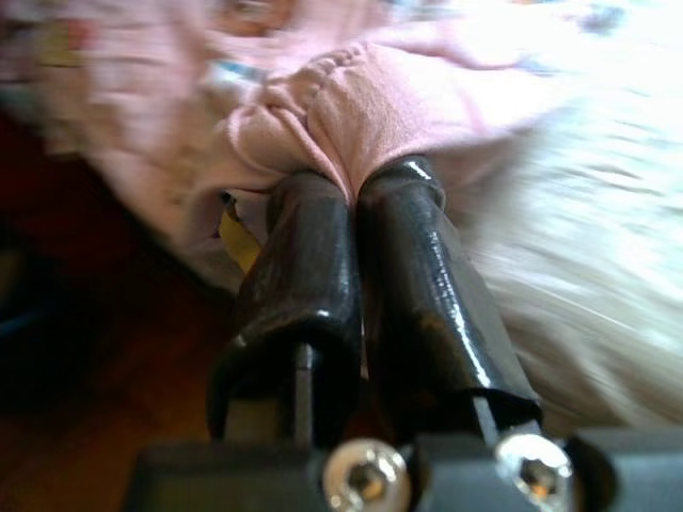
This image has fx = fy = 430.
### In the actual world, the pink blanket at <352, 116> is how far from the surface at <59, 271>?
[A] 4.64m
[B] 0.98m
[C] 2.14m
[B] 0.98m

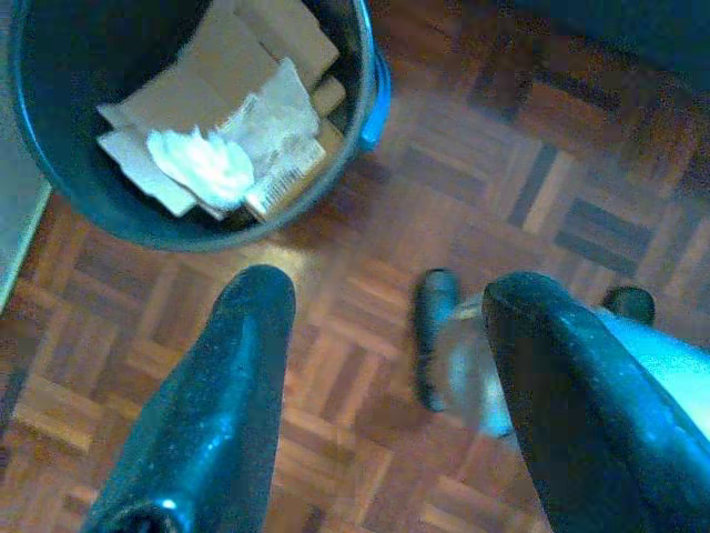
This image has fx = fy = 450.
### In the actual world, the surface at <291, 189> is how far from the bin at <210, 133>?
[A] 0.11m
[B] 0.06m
[A] 0.11m

